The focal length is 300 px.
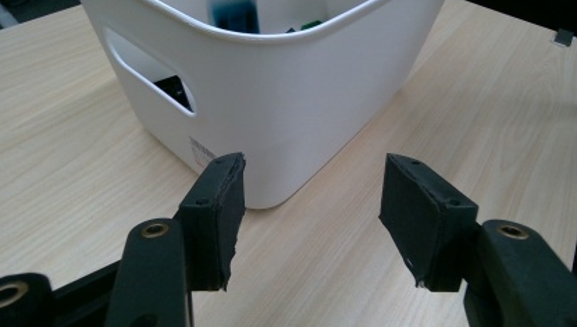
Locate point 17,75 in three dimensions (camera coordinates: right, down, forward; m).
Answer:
(-0.278, -0.090, 0.308)

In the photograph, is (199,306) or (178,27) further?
(199,306)

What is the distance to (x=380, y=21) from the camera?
0.510 ft

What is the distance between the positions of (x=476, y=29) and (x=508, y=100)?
0.161 meters

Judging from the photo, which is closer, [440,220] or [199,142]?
[440,220]

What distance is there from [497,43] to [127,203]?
1.620 feet

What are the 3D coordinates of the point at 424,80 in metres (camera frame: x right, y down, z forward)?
(0.159, -0.097, 0.350)

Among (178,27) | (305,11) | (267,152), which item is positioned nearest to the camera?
(178,27)

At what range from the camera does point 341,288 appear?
0.658ft

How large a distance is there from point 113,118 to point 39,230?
11.3 centimetres

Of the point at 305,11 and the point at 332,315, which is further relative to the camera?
the point at 305,11

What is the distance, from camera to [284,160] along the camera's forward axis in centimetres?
18.1

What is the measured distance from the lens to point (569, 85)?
364 millimetres

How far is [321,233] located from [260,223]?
0.046 metres

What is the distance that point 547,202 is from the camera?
0.255 metres

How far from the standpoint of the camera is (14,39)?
0.347 metres

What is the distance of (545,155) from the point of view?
289mm

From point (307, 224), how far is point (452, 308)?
0.110m

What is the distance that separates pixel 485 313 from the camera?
0.064 meters

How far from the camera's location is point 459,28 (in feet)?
1.425

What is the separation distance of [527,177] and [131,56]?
1.169 ft

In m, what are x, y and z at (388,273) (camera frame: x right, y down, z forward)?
(0.070, 0.076, 0.209)

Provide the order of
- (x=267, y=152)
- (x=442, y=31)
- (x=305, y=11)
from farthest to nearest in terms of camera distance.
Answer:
(x=442, y=31)
(x=305, y=11)
(x=267, y=152)
